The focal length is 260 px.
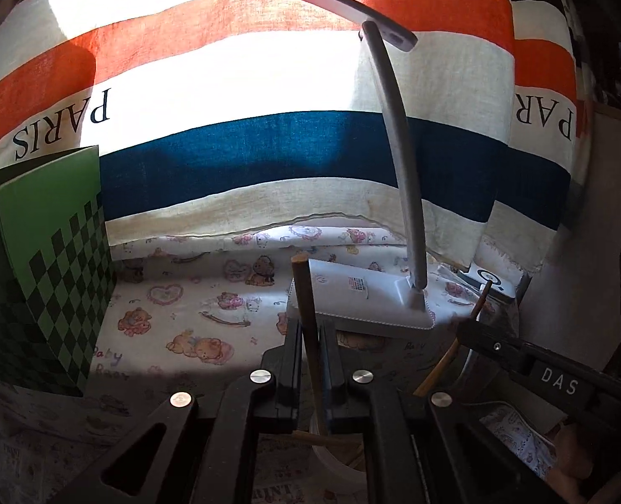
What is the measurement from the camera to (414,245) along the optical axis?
19.4 cm

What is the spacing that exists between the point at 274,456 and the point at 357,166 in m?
0.308

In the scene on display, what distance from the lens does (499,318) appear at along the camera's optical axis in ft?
0.917

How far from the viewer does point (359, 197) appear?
0.244 metres

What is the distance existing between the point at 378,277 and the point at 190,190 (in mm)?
197

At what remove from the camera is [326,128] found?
0.212m

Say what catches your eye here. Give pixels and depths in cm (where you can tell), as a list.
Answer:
- wooden chopstick (304, 290): 10.7 cm
- white cup (333, 458): 13.9 cm
- green checkered box (48, 274)

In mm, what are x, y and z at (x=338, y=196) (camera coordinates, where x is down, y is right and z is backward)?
(-54, 27, -248)

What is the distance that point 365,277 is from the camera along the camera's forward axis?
0.243 metres

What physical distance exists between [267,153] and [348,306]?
5.82 inches

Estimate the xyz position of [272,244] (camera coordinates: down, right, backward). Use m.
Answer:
(-0.008, -0.038, -0.256)

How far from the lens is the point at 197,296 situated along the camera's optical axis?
0.212 m

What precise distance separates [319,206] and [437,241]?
0.386 feet

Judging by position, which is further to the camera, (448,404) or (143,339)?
(143,339)

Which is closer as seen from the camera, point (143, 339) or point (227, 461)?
point (227, 461)

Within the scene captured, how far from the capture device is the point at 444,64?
13.1 cm

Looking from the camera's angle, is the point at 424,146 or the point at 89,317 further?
the point at 424,146

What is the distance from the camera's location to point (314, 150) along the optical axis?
0.224 metres
